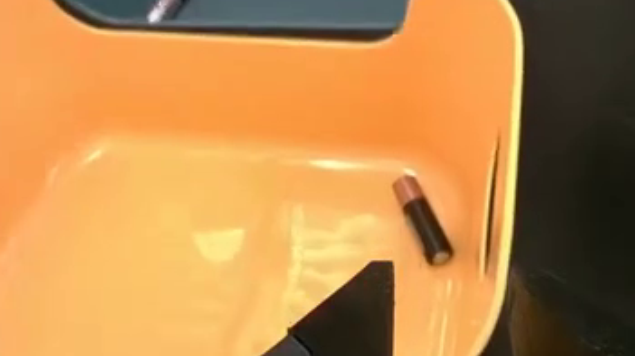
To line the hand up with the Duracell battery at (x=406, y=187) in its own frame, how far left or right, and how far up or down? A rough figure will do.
Left by 7 millimetres, down by 46 millimetres.

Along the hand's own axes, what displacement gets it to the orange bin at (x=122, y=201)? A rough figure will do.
Left by 165 millimetres, down by 60 millimetres, forward by 208 millimetres.

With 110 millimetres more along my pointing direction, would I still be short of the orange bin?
Yes.

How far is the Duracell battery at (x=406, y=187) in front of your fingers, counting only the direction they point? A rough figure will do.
192 millimetres.

